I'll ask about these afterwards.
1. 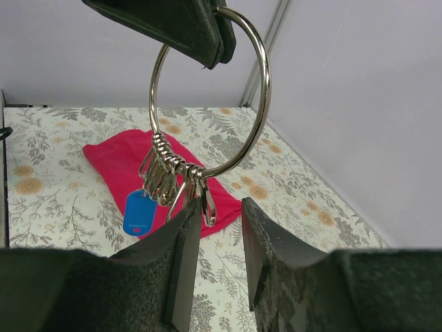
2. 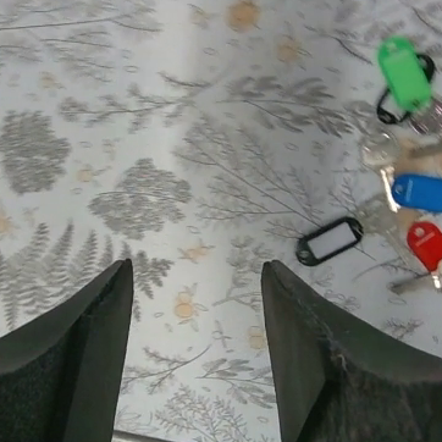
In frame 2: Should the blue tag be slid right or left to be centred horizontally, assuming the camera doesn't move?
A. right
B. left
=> B
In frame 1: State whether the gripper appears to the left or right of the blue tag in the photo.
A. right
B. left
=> A
